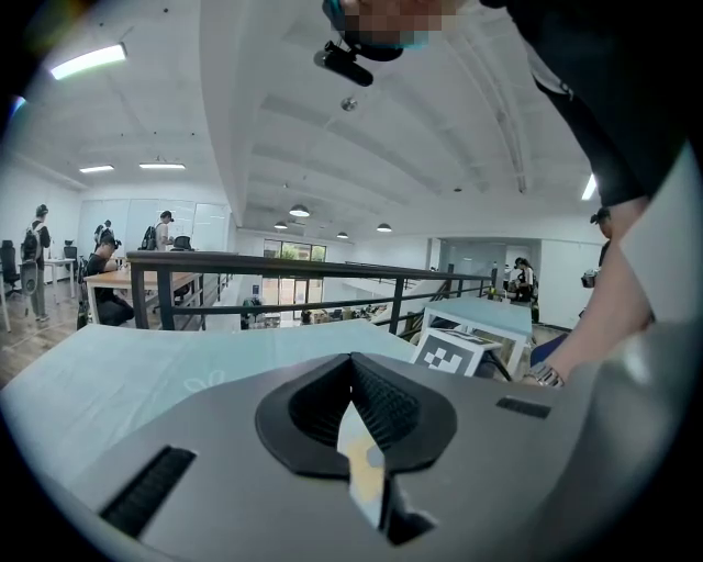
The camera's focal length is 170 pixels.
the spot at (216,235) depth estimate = 358cm
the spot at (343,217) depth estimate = 649cm
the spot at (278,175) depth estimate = 397cm
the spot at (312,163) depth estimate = 366cm
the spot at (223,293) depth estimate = 319cm
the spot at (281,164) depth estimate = 352cm
